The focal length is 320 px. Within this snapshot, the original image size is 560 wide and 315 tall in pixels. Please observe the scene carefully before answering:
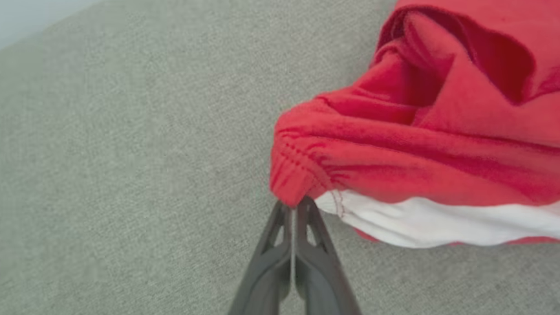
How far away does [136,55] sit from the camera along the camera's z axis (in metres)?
0.225

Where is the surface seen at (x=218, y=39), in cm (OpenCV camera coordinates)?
(-4.2, -8.0, 21.9)

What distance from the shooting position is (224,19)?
22.8cm

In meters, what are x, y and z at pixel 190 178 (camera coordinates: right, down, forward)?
(-0.050, 0.012, 0.177)

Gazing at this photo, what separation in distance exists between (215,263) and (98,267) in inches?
2.51

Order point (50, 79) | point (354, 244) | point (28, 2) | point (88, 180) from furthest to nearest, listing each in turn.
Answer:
point (28, 2) > point (50, 79) > point (88, 180) > point (354, 244)

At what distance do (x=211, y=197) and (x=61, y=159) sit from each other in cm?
10.3

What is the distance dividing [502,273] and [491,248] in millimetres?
13

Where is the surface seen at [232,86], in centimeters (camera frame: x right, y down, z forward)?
(-3.0, -4.4, 19.9)

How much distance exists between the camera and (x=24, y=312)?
0.527 ft

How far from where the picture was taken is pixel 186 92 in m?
0.202

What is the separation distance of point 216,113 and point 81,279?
0.115m

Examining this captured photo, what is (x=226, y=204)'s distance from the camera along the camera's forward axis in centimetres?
16.8

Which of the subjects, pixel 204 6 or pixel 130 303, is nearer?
pixel 130 303

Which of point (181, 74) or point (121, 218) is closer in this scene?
point (121, 218)

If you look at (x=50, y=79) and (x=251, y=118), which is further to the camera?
(x=50, y=79)

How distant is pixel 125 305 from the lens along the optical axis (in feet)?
0.508

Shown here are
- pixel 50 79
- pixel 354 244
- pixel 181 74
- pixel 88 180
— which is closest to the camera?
pixel 354 244

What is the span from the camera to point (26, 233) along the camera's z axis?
0.586 ft

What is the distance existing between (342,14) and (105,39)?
6.85 inches

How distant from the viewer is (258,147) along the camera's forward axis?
0.178 metres

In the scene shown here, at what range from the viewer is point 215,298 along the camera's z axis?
5.94 inches

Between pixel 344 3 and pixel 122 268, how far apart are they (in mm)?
213
